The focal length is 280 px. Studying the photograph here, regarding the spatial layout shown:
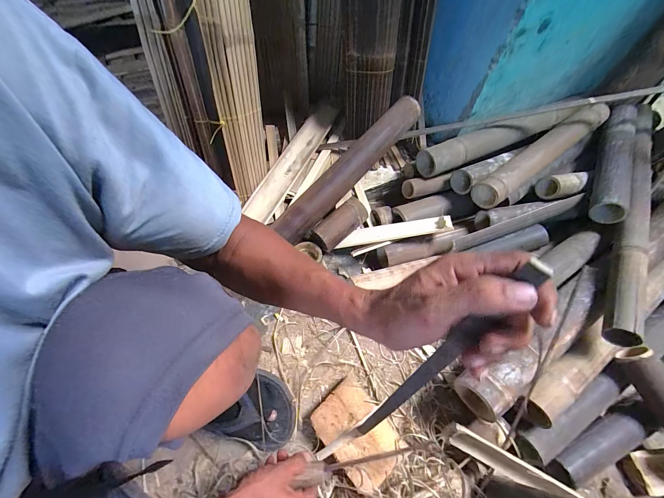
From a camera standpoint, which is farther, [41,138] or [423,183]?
[423,183]

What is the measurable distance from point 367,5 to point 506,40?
49.2cm

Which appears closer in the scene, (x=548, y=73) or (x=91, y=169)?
(x=91, y=169)

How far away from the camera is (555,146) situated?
2.327 ft

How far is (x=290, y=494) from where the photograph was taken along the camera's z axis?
377 mm

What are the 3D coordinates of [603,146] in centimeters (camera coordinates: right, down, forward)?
(70.8, -26.6, 74.3)

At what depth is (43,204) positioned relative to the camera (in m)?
0.165

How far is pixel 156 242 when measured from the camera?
0.833 ft

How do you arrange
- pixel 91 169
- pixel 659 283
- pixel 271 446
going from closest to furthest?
pixel 91 169
pixel 271 446
pixel 659 283

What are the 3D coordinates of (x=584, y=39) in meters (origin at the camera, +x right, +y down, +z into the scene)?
(0.620, -0.515, 0.699)

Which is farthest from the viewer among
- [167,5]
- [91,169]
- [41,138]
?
[167,5]

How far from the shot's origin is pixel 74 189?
0.171 m

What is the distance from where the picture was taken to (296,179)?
2.425ft

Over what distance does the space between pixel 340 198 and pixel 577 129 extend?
634 mm

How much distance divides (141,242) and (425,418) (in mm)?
596

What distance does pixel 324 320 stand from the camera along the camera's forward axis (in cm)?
66.3

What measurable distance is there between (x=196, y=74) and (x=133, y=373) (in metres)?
0.529

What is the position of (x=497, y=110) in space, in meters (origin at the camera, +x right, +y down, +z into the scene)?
(0.447, -0.374, 0.768)

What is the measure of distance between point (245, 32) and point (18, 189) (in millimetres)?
541

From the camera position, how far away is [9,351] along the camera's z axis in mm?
167

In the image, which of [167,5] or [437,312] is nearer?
[437,312]

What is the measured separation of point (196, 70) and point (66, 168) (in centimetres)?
43.7

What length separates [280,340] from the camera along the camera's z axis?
63.2 cm
